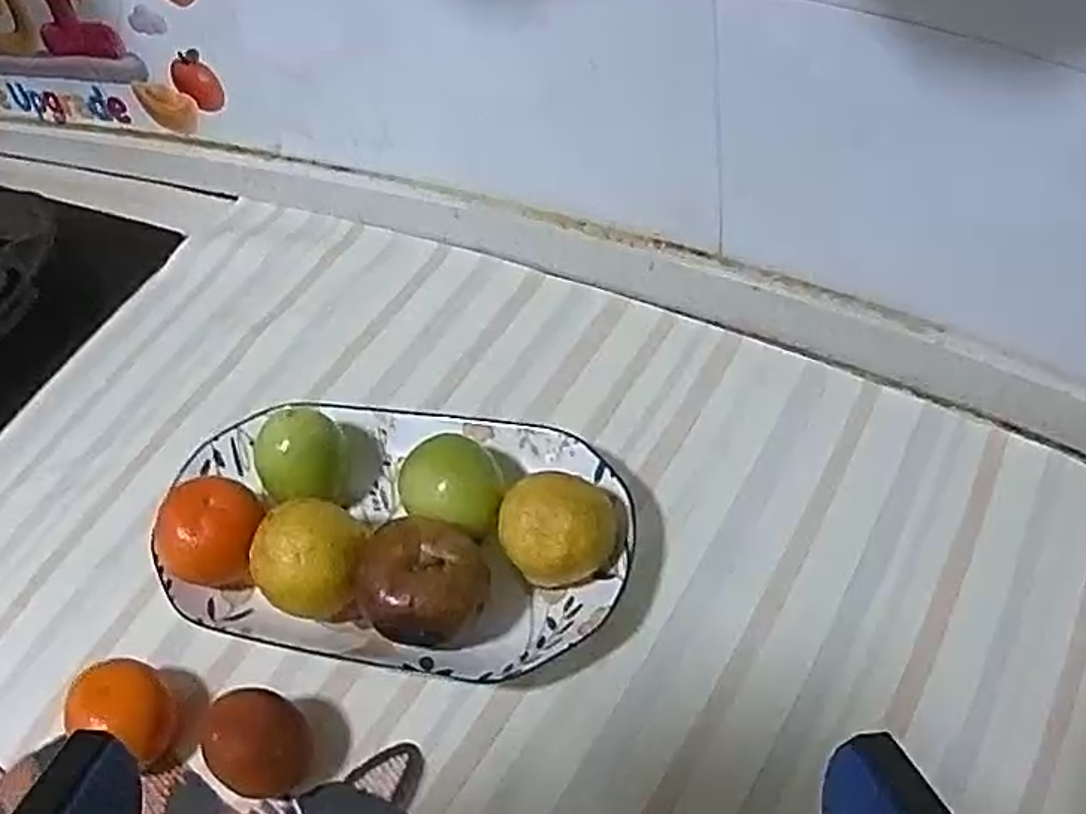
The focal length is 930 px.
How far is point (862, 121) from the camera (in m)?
0.418
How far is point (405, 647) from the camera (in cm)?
46.7
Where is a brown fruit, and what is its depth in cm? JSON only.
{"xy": [256, 737], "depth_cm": 42.0}
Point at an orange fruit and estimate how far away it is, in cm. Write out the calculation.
Location: (205, 520)
Endpoints: (196, 585), (218, 476)
Apparent size = sqrt((218 - 196)^2 + (585 - 476)^2) = 111 px
Physical size ≈ 6.1 cm
Depth = focal length * physical size / apparent size = 930 * 6.1 / 111 = 51.1 cm
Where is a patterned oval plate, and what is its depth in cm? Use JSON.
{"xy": [522, 629], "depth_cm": 47.0}
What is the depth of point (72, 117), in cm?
84.4
